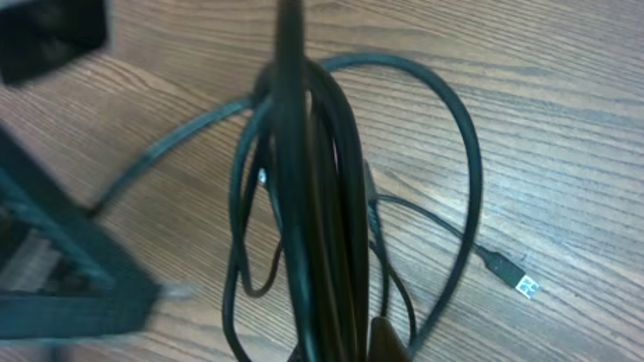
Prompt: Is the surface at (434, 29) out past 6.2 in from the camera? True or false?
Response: True

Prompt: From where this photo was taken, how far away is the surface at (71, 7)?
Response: Roughly 160 mm

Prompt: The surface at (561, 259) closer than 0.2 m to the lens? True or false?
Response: False

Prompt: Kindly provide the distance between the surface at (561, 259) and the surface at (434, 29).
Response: Roughly 207 mm

